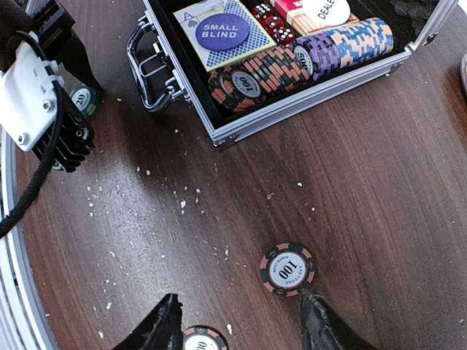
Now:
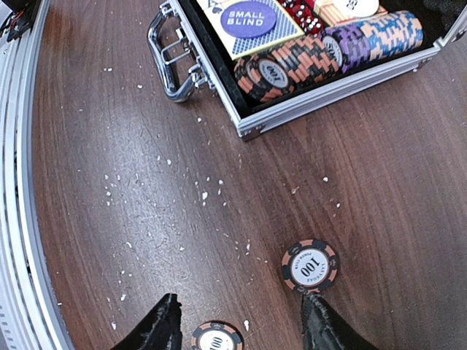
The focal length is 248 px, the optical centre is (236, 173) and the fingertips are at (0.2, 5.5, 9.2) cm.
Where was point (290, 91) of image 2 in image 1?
[263, 100]
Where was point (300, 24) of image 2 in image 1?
[272, 35]
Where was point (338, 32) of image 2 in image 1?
[309, 42]
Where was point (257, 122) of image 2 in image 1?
[230, 131]
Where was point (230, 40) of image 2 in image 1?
[204, 53]
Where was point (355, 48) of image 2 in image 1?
[325, 56]
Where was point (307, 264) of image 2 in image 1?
[285, 267]
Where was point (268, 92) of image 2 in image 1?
[241, 102]
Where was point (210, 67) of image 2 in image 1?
[185, 80]
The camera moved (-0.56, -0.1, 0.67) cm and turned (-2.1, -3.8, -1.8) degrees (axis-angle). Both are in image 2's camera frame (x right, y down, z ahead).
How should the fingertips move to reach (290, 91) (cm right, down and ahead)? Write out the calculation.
In image 1: (263, 100)
Lens distortion: small
With the camera's turn undone = (263, 100) rotated by (2.1, 3.8, 1.8) degrees = (283, 90)
Parallax in x = 283 - 290 = -7 px, too small to triangulate
Depth by eye ≈ 17.3 cm
Right of the camera ≈ 4.0 cm
Down from the camera ≈ -6.0 cm
From the fingertips = (right, down, depth) - fingertips = (4.0, -6.0, 17.3) - (0.2, 5.5, 9.2) = (3.8, -11.5, 8.1) cm
Between the fingers? no
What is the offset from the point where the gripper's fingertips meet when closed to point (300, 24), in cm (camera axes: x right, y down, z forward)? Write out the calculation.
In image 1: (272, 35)
Lens distortion: too large to triangulate
Depth by eye ≈ 18.5 cm
Right of the camera ≈ 5.5 cm
Down from the camera ≈ -13.0 cm
From the fingertips = (right, down, depth) - fingertips = (5.5, -13.0, 18.5) - (0.2, 5.5, 9.2) = (5.3, -18.5, 9.3) cm
Between the fingers? no
